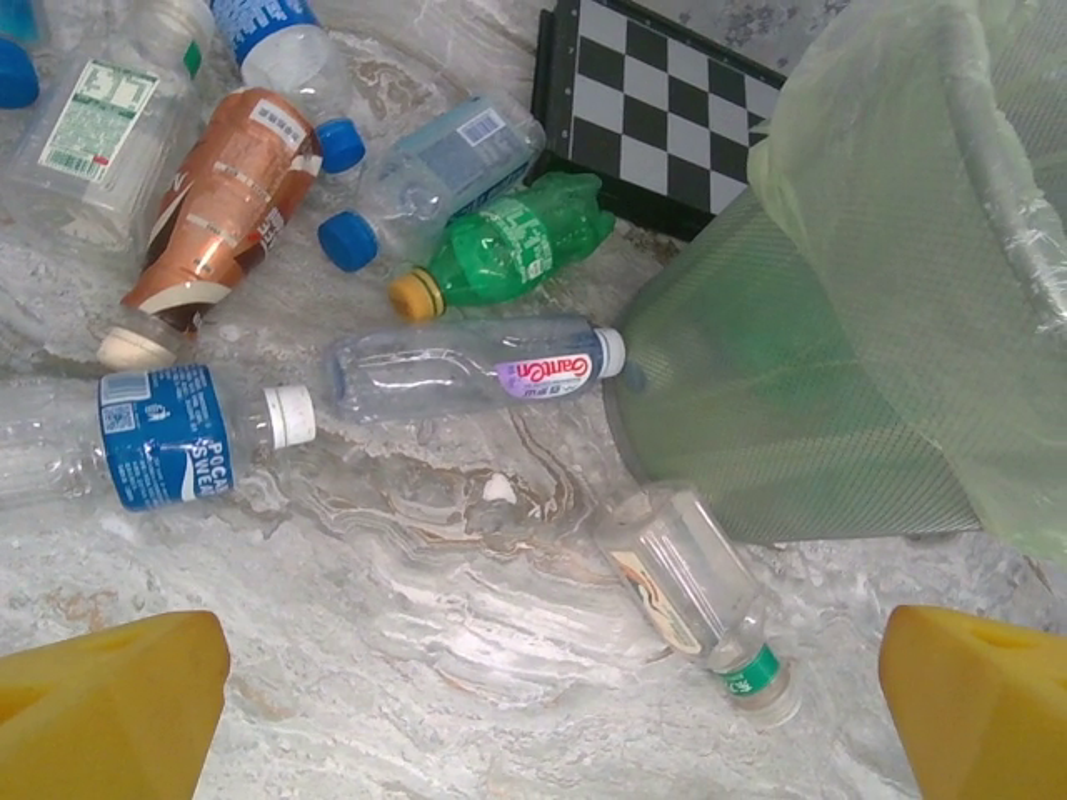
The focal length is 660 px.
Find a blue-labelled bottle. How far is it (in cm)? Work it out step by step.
Location: (167, 437)
Opposite edges: (149, 371), (161, 504)
Span in the image = sqrt((161 - 149)^2 + (504 - 371)^2) = 134 px
Actual span ≈ 6.0 cm
Depth = focal length * actual span / span in the image = 660 * 6.0 / 134 = 29.6 cm
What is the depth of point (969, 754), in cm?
7.5
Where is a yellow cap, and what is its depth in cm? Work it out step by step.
Location: (414, 297)
Opposite edges: (404, 275), (426, 319)
Span in the image = sqrt((426 - 404)^2 + (319 - 275)^2) = 49 px
Actual span ≈ 2.8 cm
Depth = focal length * actual span / span in the image = 660 * 2.8 / 49 = 37.7 cm
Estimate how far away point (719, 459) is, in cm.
38.7
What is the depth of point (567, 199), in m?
0.418
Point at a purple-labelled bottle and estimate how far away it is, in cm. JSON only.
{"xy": [467, 367], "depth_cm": 36.4}
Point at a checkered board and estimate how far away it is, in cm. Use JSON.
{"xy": [667, 117], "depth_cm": 50.7}
